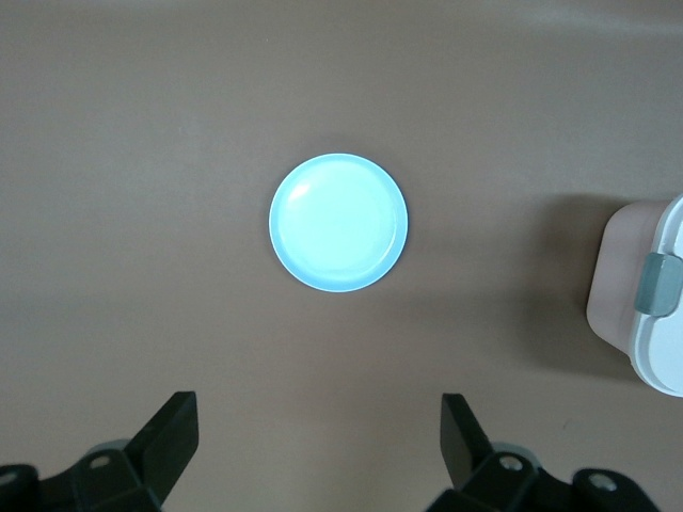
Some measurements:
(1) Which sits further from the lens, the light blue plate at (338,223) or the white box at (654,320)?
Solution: light blue plate
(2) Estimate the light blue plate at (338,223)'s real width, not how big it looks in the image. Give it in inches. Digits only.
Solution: 7.4
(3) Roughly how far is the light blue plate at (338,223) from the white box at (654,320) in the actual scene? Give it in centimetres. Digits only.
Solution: 38.1
